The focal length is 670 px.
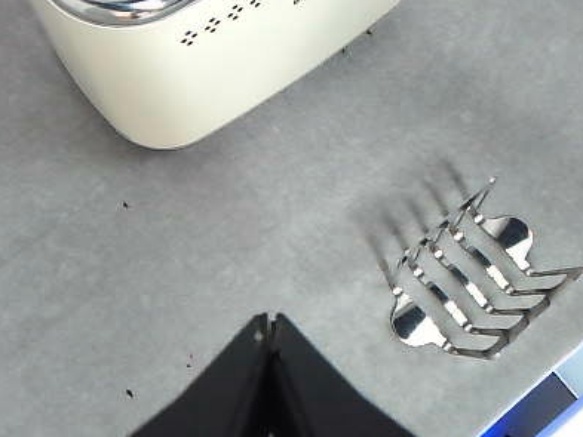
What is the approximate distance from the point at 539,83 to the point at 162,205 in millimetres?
284

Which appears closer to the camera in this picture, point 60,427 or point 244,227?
point 60,427

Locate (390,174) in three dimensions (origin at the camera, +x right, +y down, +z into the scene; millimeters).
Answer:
(69, -31, 469)

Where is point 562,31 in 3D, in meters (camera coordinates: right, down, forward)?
(0.201, -0.139, 0.507)

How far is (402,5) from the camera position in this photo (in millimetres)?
507

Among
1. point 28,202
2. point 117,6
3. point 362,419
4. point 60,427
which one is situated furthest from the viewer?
point 28,202

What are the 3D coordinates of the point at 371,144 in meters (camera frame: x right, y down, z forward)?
(0.056, -0.052, 0.475)

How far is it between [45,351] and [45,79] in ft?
0.630

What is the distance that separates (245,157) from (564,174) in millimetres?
222

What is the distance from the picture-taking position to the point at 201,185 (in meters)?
0.459

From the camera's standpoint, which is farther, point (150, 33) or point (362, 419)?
point (150, 33)

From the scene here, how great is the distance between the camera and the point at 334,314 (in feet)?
1.444

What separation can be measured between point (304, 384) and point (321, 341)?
34.1 cm

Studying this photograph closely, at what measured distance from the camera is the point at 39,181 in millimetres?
454

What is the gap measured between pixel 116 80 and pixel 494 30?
11.61 inches

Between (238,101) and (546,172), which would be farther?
(546,172)

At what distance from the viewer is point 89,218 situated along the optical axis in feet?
1.471

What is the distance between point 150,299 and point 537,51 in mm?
331

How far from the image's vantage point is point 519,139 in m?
0.481

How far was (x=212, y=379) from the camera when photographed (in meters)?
0.101

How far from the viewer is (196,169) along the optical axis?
462 mm

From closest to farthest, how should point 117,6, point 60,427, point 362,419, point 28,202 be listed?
1. point 362,419
2. point 117,6
3. point 60,427
4. point 28,202

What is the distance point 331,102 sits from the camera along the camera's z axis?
1.581 feet
